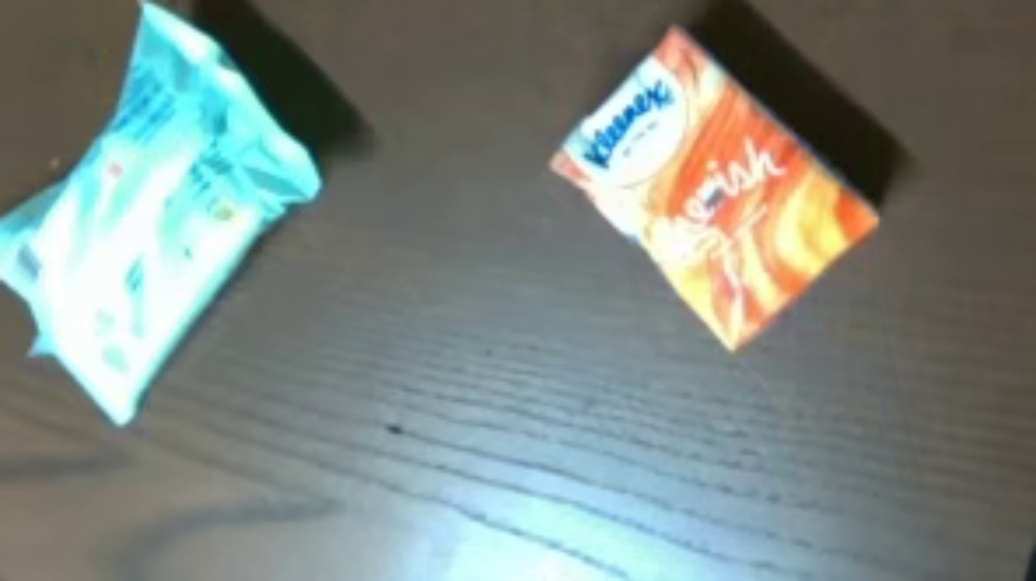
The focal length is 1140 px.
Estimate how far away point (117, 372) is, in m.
0.389
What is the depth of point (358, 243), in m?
0.370
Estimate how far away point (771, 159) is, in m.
0.289
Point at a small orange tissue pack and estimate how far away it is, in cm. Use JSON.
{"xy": [698, 176], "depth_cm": 29.4}
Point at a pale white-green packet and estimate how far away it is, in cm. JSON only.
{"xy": [124, 246], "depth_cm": 36.8}
